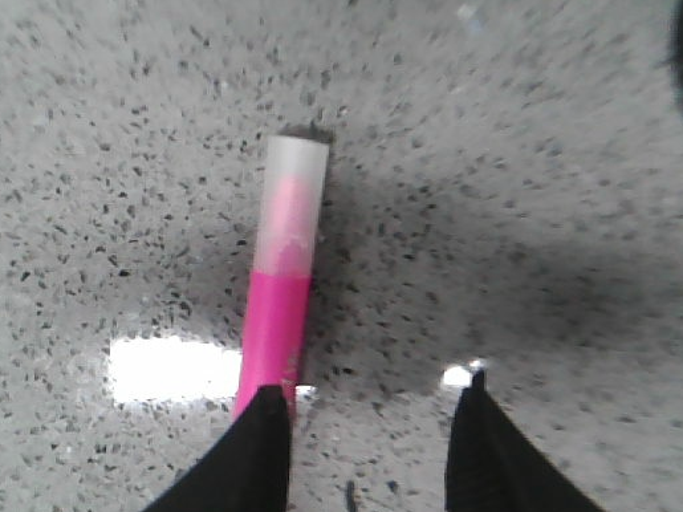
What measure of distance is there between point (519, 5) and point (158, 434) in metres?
0.152

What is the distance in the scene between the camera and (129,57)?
0.582ft

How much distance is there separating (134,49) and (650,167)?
0.466 feet

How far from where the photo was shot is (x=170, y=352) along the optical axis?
0.600 ft

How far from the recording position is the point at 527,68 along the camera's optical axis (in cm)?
17.4

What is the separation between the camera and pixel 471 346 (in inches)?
7.07

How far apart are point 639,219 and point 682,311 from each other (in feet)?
0.092

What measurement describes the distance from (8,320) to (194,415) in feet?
0.184

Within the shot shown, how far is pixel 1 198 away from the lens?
0.181 m

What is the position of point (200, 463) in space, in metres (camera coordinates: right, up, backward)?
(-0.018, -0.027, -0.087)

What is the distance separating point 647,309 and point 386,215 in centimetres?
7.6

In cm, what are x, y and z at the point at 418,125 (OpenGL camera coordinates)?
(2.1, 3.5, -17.6)

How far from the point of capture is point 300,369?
0.182m

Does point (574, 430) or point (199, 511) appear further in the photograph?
point (574, 430)

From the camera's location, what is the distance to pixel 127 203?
0.180 metres

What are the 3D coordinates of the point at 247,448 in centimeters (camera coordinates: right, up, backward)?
(-1.3, -2.6, -8.9)

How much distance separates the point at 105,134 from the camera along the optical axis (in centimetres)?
17.9

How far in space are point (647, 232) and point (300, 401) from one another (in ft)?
0.348

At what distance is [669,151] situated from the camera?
174 millimetres

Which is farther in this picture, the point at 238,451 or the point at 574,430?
the point at 574,430

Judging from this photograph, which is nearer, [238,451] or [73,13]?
[238,451]
